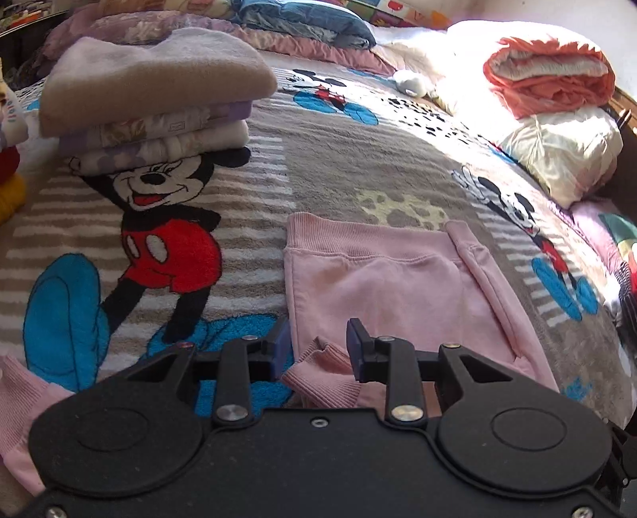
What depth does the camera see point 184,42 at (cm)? 26.1 cm
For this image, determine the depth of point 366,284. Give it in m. 0.235 m
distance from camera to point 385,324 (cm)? 21.8 cm
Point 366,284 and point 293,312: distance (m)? 0.067 m
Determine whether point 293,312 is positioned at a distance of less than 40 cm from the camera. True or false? true
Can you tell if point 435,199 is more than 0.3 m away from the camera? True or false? true
